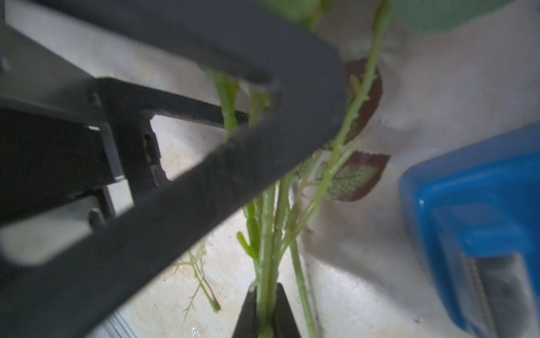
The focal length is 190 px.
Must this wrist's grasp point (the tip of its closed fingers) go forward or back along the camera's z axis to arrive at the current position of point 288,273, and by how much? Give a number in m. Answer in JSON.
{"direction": "forward", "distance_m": 0.025}

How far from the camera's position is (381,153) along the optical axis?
83mm

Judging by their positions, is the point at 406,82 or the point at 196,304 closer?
the point at 406,82

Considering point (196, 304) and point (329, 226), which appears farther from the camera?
point (196, 304)

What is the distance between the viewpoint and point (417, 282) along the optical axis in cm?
8.6

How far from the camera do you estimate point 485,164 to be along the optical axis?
56 millimetres

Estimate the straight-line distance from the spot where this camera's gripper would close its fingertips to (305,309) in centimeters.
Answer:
4.3

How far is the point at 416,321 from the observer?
9.0 cm

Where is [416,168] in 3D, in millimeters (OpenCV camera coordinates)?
(59, -2, 74)

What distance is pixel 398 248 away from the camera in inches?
3.44

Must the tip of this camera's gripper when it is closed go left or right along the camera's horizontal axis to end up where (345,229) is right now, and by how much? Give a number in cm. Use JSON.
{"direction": "right", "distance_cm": 4.0}

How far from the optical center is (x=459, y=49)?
0.213ft

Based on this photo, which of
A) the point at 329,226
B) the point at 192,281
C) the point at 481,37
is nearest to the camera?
the point at 481,37

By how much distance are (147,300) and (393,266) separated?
0.27 metres

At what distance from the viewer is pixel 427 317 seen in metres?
0.09

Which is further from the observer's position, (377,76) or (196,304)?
(196,304)

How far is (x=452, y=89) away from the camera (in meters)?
0.07

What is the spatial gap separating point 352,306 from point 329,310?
1.5 centimetres

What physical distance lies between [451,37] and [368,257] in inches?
3.48

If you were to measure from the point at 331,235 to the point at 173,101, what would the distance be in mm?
99

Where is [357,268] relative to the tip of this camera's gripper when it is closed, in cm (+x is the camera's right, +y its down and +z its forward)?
(4.7, -0.5, 0.3)

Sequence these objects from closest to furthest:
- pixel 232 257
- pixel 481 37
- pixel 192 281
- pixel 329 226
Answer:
pixel 481 37, pixel 329 226, pixel 232 257, pixel 192 281

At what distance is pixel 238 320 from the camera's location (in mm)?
70

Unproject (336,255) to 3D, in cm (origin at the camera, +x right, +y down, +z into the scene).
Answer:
(3.8, 4.1, 10.3)

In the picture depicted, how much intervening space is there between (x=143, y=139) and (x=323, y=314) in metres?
0.13

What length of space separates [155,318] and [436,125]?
31.7 centimetres

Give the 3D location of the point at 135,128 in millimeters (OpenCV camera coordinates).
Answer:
(-56, -18, 80)
